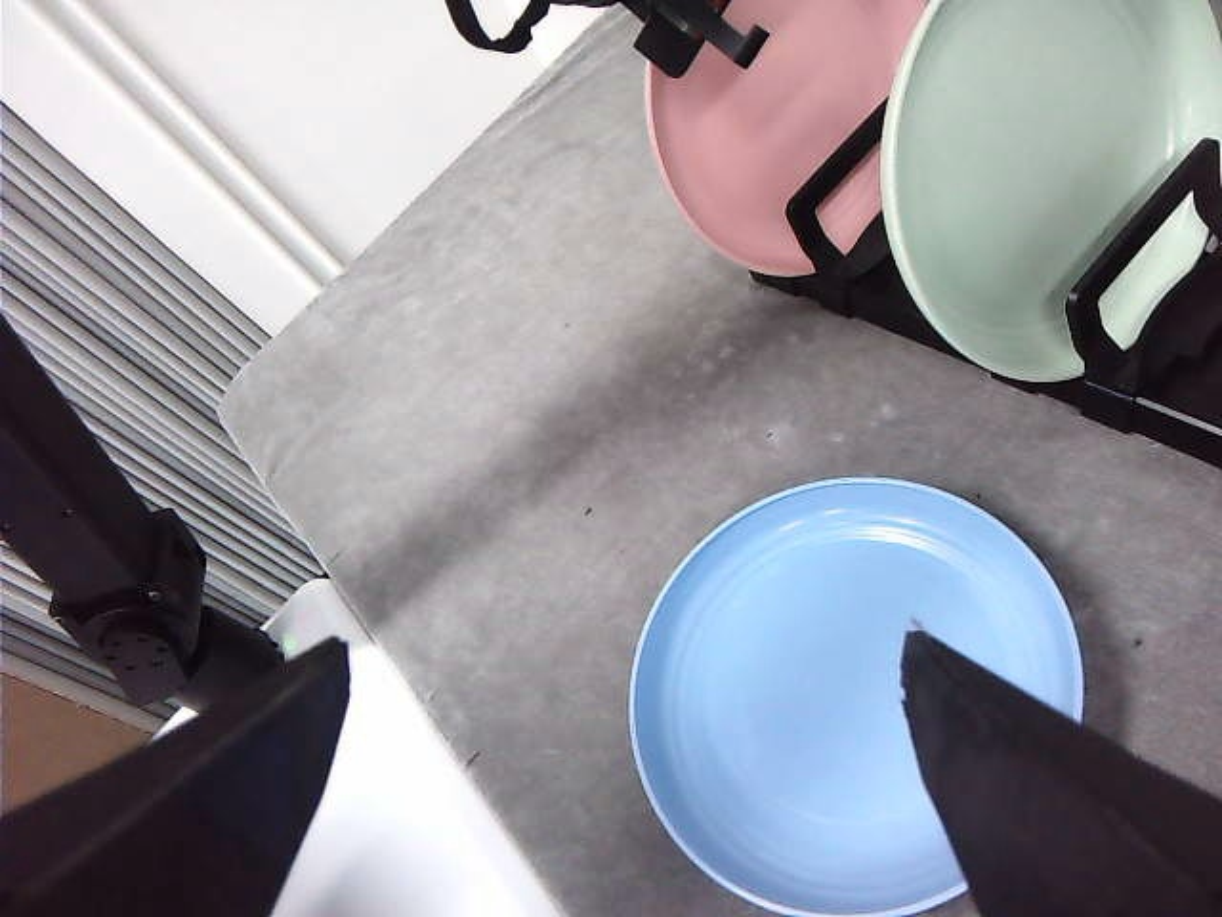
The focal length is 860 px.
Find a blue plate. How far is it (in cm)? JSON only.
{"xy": [821, 709], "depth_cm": 39.3}
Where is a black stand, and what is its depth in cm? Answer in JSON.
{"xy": [115, 575], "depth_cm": 46.7}
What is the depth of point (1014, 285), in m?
0.409
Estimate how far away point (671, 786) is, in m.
0.394
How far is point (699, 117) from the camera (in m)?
0.500
